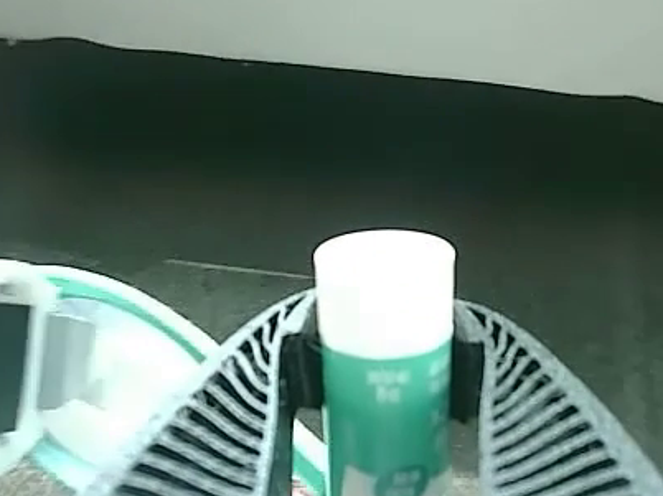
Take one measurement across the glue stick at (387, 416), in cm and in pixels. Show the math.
Physical size: about 2.0 cm
Edges: (324, 416), (449, 416)
Size in the image = 449 - 324 = 125 px
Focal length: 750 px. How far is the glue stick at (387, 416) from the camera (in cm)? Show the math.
Distance from the camera = focal length * physical size / size in the image = 750 * 2.0 / 125 = 12.0 cm
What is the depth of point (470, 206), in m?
0.48
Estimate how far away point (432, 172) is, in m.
0.49
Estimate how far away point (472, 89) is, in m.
0.53
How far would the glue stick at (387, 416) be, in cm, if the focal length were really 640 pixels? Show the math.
Distance from the camera = focal length * physical size / size in the image = 640 * 2.0 / 125 = 10.2 cm
